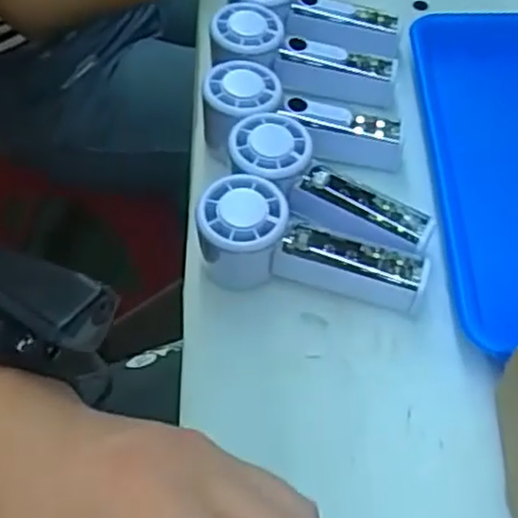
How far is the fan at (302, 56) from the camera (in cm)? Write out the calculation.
Edges: (210, 24), (395, 93)
True span ~ 16.3 cm
Span in the image = sqrt((395 - 210)**2 + (93 - 24)**2) = 197 px
Focal length ~ 680 px
Distance from the camera = focal length * true span / span in the image = 680 * 16.3 / 197 = 56.3 cm
